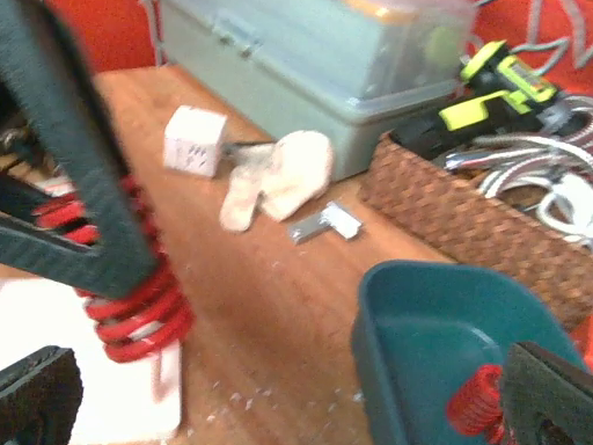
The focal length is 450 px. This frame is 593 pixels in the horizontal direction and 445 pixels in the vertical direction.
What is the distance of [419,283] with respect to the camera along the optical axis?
37.9 cm

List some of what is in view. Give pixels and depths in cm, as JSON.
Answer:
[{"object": "white block", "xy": [195, 143], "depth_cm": 47.1}, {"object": "wicker basket", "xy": [499, 223], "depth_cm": 43.5}]

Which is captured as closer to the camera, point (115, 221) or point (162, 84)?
point (115, 221)

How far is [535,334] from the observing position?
0.368 meters

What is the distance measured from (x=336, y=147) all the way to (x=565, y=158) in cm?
23.1

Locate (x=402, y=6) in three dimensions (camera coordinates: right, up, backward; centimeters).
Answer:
(10.6, 21.6, -44.4)

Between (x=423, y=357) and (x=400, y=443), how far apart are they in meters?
0.136

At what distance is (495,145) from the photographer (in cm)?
49.0

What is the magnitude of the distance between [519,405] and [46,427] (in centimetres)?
9.2

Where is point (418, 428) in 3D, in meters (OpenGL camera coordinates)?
(0.089, -0.150, -0.332)

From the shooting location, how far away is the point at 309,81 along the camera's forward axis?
0.493 m

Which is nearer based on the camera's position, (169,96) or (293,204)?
(293,204)

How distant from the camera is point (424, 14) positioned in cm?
46.0

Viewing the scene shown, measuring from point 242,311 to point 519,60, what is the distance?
0.423 m

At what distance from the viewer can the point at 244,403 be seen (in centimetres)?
31.8

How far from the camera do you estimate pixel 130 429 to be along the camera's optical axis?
0.276 m

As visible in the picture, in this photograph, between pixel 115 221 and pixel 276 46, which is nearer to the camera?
pixel 115 221

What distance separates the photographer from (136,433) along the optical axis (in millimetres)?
277
